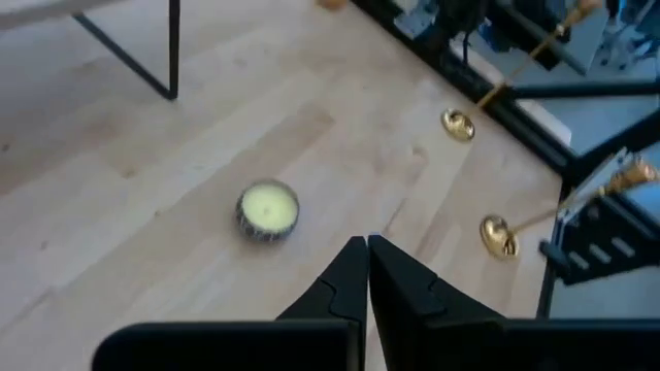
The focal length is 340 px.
**Seen from the camera, which is farther off, the point at (291, 268) or the point at (446, 277)?**
the point at (446, 277)

**Is the camera closer to the point at (329, 124) than to the point at (319, 196)? Write 1 for yes and 0 for no.**
0

**ok so the point at (184, 201) and the point at (632, 233), which one is further away from the camera in this shot**
the point at (632, 233)

**Would you say the point at (52, 291) lies more than 10cm from where the camera is? Write 1 for yes and 0 for no.**
1

**Compute the norm of the vector from the point at (52, 291) to the point at (446, 277). Answer in centimetres. A rough figure will do.**
about 39cm

